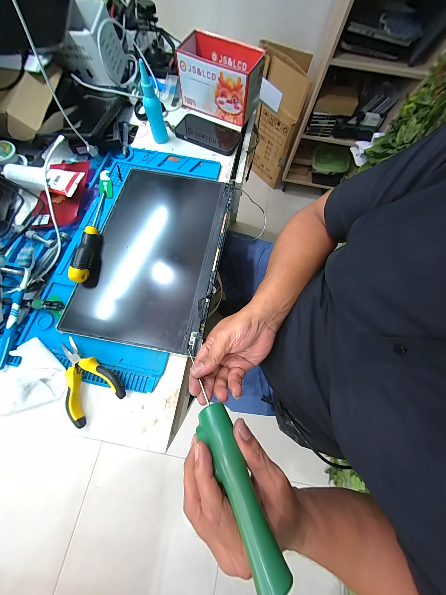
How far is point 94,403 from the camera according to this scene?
274mm

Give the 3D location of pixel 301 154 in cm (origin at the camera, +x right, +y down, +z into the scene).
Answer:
(47.6, -86.3, 113.8)

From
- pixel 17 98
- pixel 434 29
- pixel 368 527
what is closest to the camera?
pixel 368 527

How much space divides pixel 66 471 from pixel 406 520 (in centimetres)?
136.2

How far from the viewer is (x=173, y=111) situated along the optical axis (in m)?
0.494

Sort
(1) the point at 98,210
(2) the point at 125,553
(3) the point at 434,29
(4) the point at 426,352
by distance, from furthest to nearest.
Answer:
(2) the point at 125,553, (3) the point at 434,29, (1) the point at 98,210, (4) the point at 426,352

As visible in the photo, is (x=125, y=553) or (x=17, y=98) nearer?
(x=17, y=98)

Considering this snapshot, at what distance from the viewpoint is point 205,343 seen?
294mm

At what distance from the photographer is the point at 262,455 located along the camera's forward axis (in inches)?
7.72

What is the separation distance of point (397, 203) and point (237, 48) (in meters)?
0.541

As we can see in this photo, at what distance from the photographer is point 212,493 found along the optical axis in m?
0.170

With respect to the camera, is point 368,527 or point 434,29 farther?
point 434,29

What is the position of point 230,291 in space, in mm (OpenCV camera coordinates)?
(30, -26, 751)

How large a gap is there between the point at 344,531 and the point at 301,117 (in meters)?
1.453

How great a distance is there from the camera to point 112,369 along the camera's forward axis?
28.6 cm

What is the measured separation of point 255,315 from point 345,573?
0.311m

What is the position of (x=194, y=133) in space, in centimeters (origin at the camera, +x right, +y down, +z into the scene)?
(-8.3, -47.0, 54.2)

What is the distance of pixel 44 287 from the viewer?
0.322 metres

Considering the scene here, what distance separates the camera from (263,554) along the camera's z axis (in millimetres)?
147

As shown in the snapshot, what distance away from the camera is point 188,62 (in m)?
0.411

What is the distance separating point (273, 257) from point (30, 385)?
418 millimetres

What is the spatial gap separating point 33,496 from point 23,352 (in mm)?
1170

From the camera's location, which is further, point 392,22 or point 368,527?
point 392,22
